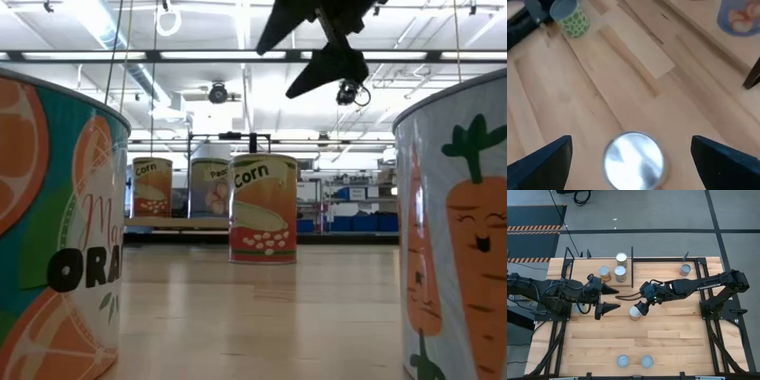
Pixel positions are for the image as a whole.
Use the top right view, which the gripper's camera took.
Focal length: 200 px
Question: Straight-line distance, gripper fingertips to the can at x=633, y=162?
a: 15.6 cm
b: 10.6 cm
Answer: b

